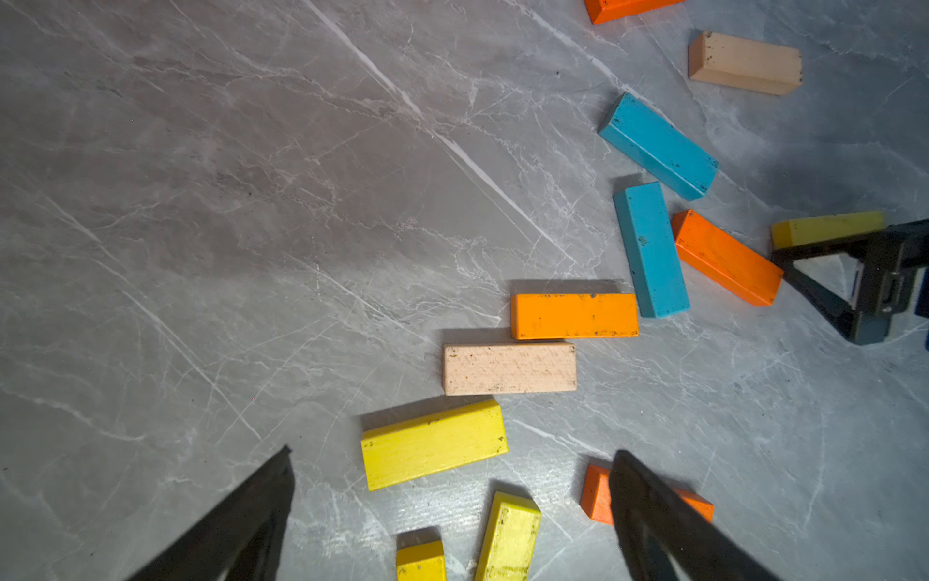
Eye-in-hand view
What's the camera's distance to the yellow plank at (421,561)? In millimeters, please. 194 millimeters
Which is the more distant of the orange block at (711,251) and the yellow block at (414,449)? the orange block
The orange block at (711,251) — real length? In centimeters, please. 9.3 centimeters
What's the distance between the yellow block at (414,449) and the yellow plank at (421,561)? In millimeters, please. 62 millimeters
